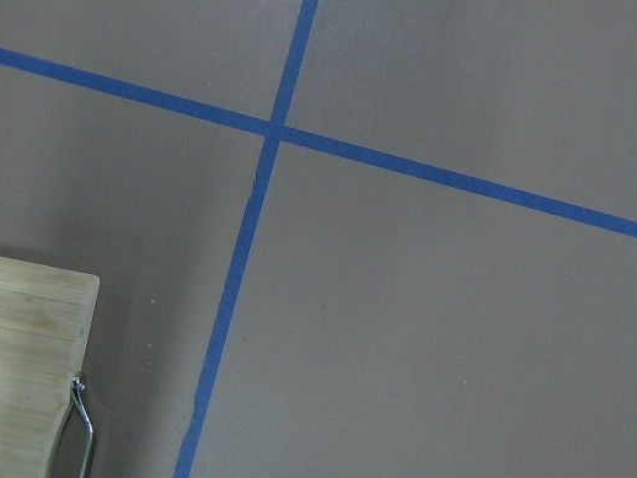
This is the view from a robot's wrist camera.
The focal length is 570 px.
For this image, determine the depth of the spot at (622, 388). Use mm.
396 mm
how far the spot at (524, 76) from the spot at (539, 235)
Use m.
0.11 m
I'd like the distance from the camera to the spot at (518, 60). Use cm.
40 cm
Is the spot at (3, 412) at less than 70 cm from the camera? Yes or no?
yes
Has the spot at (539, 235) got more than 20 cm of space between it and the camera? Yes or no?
yes
